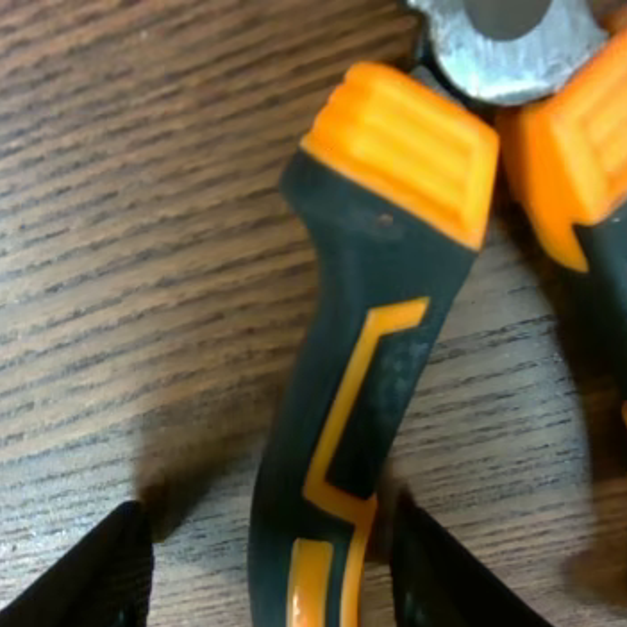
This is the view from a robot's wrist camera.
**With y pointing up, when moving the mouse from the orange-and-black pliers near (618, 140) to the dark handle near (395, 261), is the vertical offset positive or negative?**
Negative

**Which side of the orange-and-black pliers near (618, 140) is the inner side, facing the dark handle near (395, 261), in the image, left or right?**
Left

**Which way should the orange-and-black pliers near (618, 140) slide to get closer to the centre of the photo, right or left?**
Left

